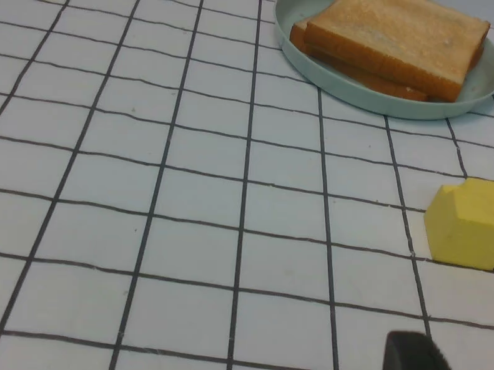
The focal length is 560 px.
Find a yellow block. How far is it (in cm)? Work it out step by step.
Position in the image: (473, 225)
Edges: (465, 267), (480, 179)
Span in the image = √((480 - 465)² + (267 - 179)²) = 89 px
Actual span ≈ 4.9 cm
Distance from the camera = focal length · actual span / span in the image = 560 · 4.9 / 89 = 30.8 cm
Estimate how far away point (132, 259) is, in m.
0.271
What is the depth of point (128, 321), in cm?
24.7
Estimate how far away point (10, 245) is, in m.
0.263
